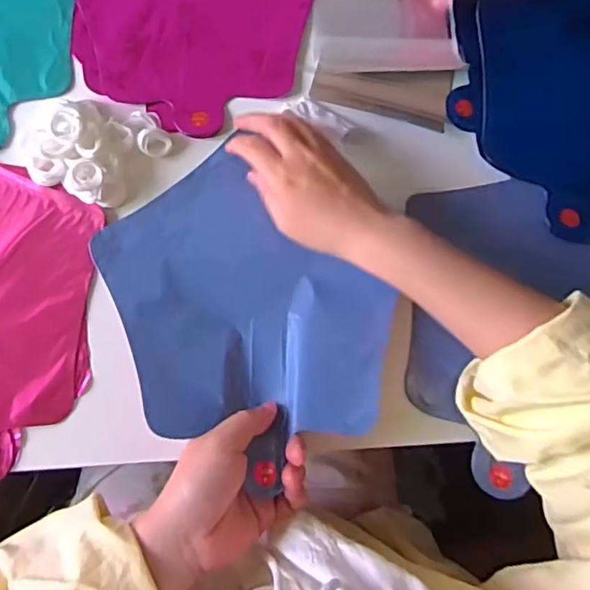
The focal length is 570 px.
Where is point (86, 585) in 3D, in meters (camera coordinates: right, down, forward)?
(-0.120, 0.161, 0.341)

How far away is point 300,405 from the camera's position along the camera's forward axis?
0.420 metres

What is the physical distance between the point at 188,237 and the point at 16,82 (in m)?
0.206

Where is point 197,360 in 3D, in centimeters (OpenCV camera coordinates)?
(-7.2, 4.5, 41.9)

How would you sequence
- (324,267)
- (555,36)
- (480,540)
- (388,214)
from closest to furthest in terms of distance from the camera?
(388,214), (324,267), (555,36), (480,540)

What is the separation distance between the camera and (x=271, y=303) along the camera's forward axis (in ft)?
1.474

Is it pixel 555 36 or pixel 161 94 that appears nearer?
pixel 161 94

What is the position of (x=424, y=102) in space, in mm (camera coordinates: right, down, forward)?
(111, -169, 489)

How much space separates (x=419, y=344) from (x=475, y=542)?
2.662 ft

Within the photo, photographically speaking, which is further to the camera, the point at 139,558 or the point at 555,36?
the point at 555,36

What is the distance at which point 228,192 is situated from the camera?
45.5cm

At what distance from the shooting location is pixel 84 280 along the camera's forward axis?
43.0 cm

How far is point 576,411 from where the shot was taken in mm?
352

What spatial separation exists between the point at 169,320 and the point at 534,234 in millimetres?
302

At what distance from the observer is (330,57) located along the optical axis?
0.483 m

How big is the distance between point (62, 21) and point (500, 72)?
15.39 inches

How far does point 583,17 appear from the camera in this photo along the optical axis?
0.518 metres

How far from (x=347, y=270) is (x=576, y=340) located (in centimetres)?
15.8

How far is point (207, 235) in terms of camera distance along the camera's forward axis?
0.451m

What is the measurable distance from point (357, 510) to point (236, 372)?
0.734 feet

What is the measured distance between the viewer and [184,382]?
409mm

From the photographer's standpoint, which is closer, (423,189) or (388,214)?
(388,214)

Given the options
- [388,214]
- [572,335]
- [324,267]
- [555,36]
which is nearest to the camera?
[572,335]
